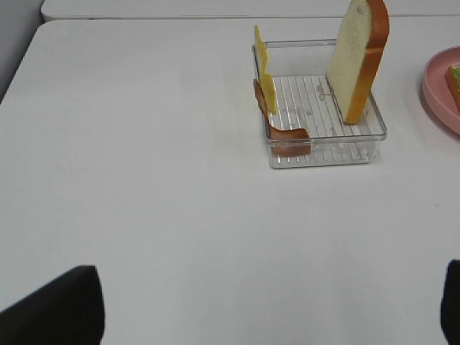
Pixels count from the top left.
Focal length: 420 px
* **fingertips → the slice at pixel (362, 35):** 41.0 centimetres
